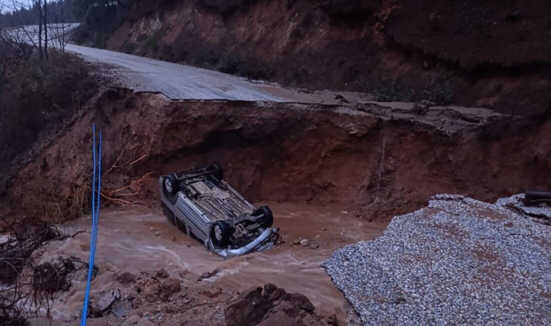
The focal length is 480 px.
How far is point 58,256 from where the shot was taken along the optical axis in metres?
7.70

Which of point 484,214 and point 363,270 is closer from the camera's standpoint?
point 363,270

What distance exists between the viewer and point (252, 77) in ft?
50.8

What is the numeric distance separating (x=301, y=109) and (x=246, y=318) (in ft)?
23.6

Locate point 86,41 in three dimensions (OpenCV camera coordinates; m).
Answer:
(-11.00, -7.04, 28.08)

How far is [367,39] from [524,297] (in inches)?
441

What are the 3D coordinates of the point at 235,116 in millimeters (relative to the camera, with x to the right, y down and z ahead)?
(-912, -1060, 10922)

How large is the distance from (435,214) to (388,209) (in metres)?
3.05

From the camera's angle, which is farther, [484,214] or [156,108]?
[156,108]

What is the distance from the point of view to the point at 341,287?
16.3 feet

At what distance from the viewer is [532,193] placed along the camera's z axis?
7270 millimetres

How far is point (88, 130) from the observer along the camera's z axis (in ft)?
36.9

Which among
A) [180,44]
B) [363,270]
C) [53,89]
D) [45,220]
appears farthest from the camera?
[180,44]

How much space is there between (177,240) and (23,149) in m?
6.06

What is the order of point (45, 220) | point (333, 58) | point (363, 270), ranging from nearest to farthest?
point (363, 270)
point (45, 220)
point (333, 58)

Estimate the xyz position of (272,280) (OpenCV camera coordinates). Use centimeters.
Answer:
(-4, 154, 633)

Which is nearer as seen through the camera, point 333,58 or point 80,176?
point 80,176

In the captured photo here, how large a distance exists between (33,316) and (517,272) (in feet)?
17.9

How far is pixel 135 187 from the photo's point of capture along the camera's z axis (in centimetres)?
1069

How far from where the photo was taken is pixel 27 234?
28.4 ft

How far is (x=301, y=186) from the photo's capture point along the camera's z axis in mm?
11398

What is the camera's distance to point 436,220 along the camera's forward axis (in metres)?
6.68

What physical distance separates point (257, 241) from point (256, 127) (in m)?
3.84
